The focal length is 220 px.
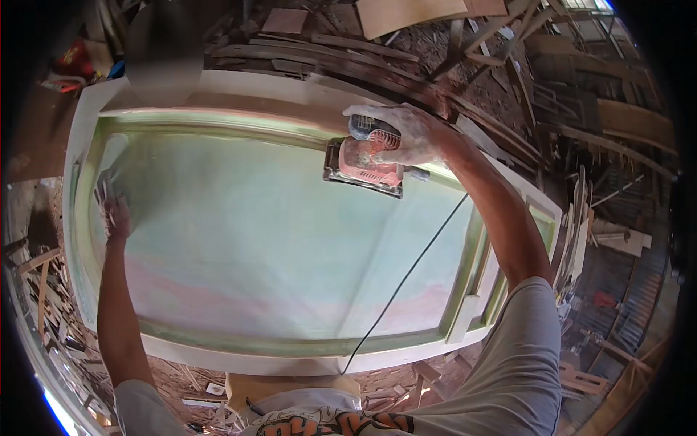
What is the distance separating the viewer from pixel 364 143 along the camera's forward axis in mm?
393

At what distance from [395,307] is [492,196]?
41.7 cm

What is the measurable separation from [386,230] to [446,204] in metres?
0.199

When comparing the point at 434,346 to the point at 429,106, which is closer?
the point at 434,346

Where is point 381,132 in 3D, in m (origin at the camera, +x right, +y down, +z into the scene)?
(0.057, -0.151, 0.330)

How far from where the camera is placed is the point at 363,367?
57.8 cm

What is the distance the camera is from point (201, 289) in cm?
41.1

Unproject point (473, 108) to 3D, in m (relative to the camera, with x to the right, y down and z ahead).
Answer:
(0.926, -0.856, 1.256)

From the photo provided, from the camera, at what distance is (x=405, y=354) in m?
0.628

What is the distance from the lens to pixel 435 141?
11.91 inches

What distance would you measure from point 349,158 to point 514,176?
739mm

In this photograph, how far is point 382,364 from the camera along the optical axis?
60.3 centimetres

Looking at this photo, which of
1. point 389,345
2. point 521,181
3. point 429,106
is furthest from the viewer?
point 429,106

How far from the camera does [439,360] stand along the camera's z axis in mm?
2021

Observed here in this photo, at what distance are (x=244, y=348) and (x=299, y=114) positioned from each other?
54.9 cm

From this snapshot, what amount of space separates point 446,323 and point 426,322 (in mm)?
94

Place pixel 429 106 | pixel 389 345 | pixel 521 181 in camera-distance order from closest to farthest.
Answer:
pixel 389 345
pixel 521 181
pixel 429 106

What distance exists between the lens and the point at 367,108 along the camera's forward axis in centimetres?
32.0

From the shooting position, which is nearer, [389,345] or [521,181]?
[389,345]

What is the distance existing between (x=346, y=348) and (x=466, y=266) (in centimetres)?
46.0

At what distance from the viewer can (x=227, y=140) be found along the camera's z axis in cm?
38.0

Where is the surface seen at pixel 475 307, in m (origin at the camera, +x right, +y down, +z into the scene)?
(0.475, 0.294, 0.682)
